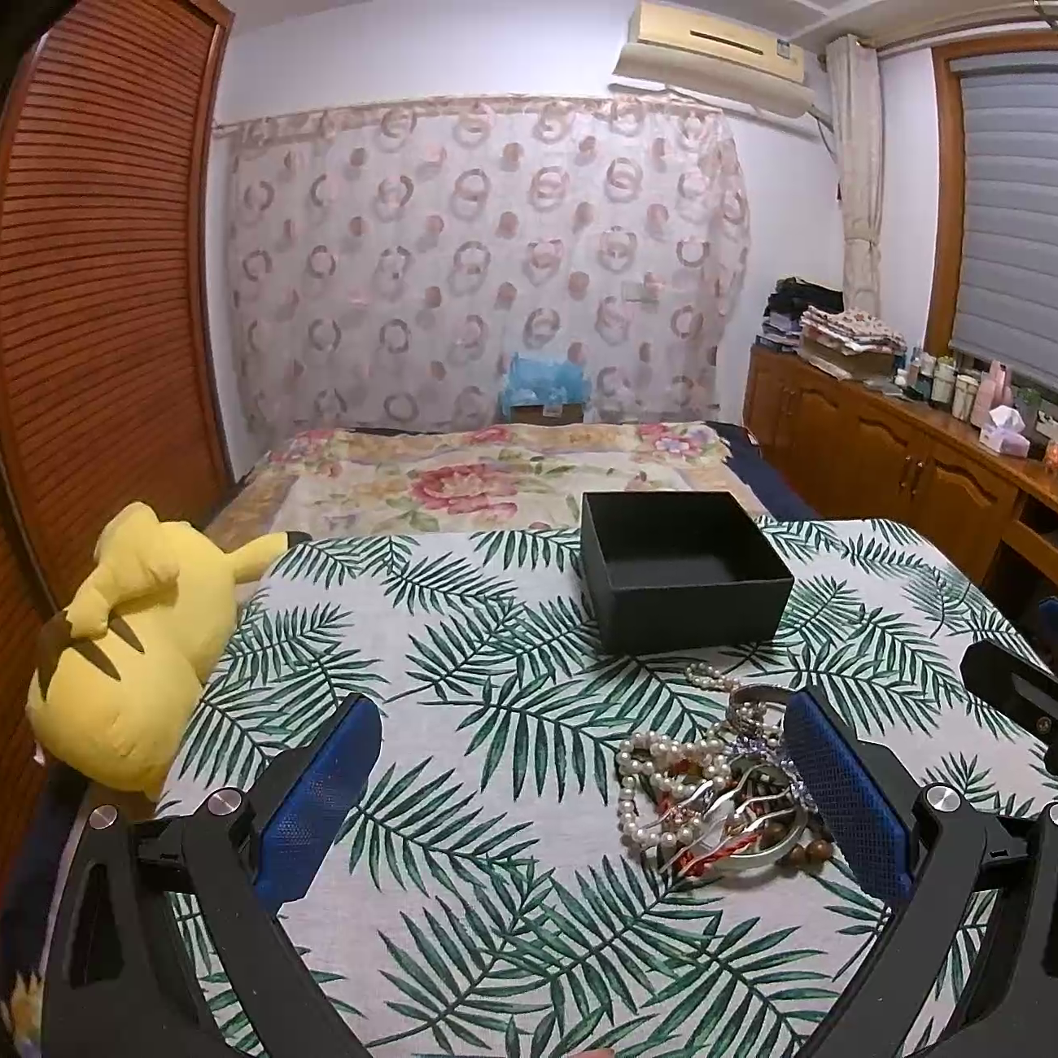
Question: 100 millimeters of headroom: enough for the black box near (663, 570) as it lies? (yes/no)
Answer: yes

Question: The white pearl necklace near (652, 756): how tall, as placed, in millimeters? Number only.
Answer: 24

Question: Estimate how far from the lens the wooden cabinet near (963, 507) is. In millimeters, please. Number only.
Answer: 1113

